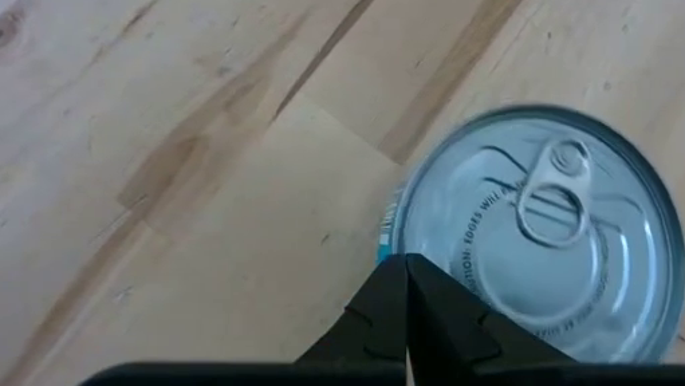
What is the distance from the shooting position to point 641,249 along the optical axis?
130 millimetres

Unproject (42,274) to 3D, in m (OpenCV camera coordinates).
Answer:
(-0.090, 0.024, 0.134)

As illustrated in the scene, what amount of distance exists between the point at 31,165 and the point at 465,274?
0.136m

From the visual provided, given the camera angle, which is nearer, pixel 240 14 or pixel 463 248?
pixel 463 248

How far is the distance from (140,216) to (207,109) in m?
0.040

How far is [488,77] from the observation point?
0.506 ft

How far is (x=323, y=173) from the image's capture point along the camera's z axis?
5.71 inches

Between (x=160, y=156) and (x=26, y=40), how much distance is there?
0.056 metres

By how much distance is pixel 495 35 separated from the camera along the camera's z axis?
0.156 metres

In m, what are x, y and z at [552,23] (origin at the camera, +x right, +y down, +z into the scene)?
(0.080, -0.064, 0.159)

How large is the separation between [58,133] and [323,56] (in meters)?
0.087

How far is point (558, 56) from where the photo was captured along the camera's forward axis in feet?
0.517

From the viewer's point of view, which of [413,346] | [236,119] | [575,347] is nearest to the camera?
[413,346]

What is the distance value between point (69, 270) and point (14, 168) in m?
0.036

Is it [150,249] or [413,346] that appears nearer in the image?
[413,346]

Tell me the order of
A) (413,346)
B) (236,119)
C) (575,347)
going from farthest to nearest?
1. (236,119)
2. (575,347)
3. (413,346)

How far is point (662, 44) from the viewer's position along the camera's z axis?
16.2 centimetres

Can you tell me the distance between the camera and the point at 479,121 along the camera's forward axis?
131 mm

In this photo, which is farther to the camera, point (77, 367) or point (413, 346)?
point (77, 367)

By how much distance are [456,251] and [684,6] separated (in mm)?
144

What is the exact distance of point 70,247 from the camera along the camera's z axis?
13.5 cm

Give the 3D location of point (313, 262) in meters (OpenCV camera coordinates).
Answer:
(-0.009, 0.022, 0.141)

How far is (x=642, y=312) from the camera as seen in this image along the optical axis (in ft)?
0.416
